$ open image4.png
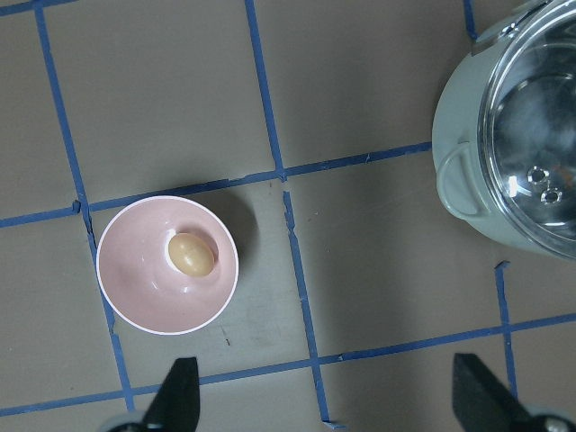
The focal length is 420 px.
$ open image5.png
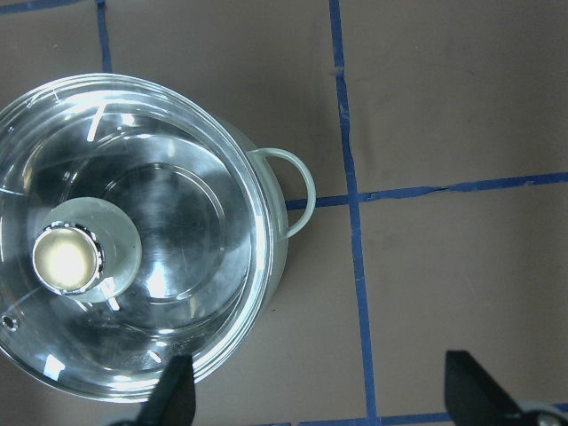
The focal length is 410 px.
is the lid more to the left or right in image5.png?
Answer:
left
